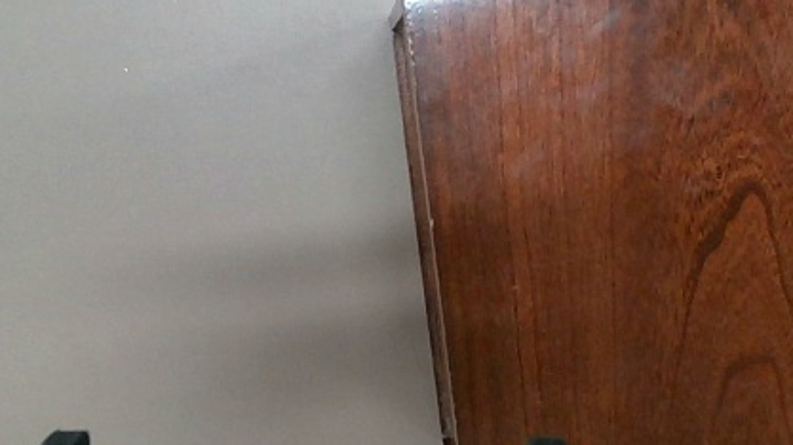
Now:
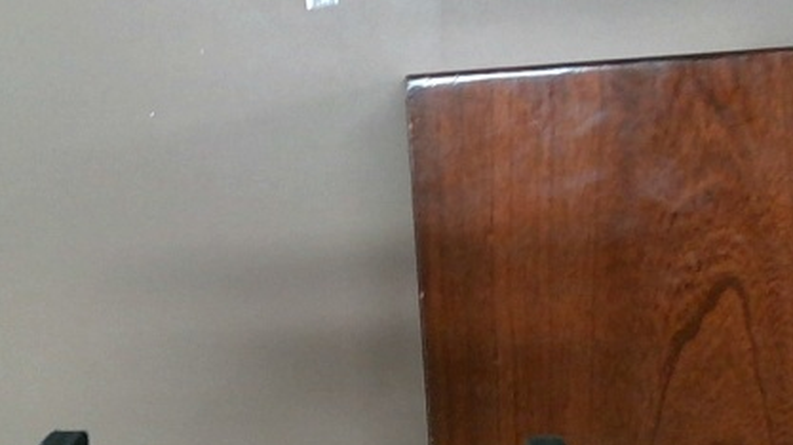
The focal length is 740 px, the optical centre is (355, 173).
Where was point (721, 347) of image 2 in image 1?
[745, 256]
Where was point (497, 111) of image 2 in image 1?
[501, 20]
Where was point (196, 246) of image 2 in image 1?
[183, 206]
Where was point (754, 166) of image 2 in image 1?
[771, 63]
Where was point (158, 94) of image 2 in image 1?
[132, 48]
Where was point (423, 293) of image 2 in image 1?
[433, 221]
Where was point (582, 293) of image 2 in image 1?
[600, 209]
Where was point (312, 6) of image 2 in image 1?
out of view
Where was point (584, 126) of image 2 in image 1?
[593, 31]
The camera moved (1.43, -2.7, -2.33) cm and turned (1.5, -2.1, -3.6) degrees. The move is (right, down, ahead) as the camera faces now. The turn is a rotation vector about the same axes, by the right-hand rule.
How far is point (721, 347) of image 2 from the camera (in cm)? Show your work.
In image 1: (745, 256)
Lens distortion: small
With the camera's turn undone = (745, 256) rotated by (-1.5, 2.1, 3.6) degrees = (775, 303)
Parallax in x = 775 - 721 = 54 px
Pixels from centre = 775 - 355 = 420 px
Depth = (focal length * move right - pixels from centre * move ahead) / parallax = (740 * 1.43 - 420 * (-2.33)) / 54 = (1058.2 - (-978.6)) / 54 = 2036.8 / 54 = 37.7 cm
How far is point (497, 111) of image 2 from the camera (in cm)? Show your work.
In image 1: (501, 20)
Lens distortion: small
With the camera's turn undone = (501, 20) rotated by (-1.5, 2.1, 3.6) degrees = (537, 49)
Parallax in y = 49 - 111 = -62 px
Pixels from centre = 49 - 173 = -124 px
Depth = (focal length * move down - pixels from centre * move ahead) / parallax = (740 * (-2.7) - (-124) * (-2.33)) / (-62) = (-1998 - 288.92) / (-62) = -2286.92 / (-62) = 36.9 cm
